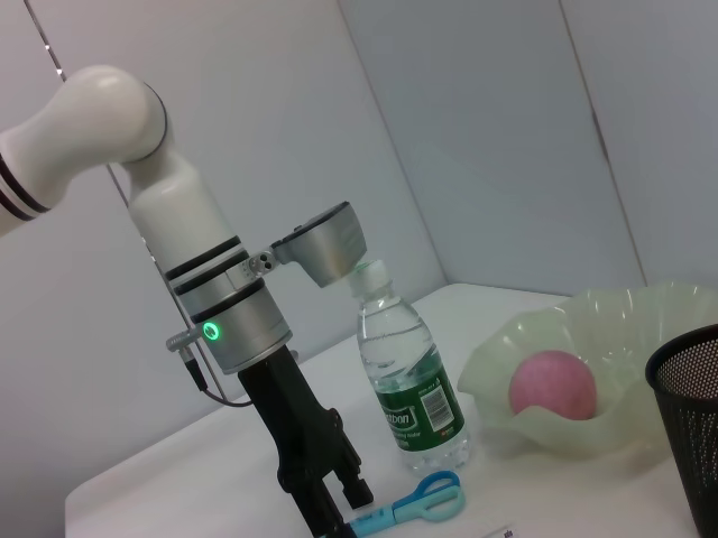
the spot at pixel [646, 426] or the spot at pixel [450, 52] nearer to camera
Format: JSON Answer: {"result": "spot at pixel [646, 426]"}
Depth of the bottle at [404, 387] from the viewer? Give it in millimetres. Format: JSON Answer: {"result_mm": 521}
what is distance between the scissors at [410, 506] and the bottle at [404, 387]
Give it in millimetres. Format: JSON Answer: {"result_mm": 86}
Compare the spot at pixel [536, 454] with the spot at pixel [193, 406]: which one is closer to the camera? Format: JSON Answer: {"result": "spot at pixel [536, 454]"}
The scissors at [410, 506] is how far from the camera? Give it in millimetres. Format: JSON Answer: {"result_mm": 506}
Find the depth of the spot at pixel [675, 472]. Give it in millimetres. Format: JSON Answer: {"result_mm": 443}
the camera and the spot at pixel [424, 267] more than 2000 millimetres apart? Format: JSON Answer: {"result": false}
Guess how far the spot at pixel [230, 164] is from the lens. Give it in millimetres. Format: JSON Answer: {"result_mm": 906}
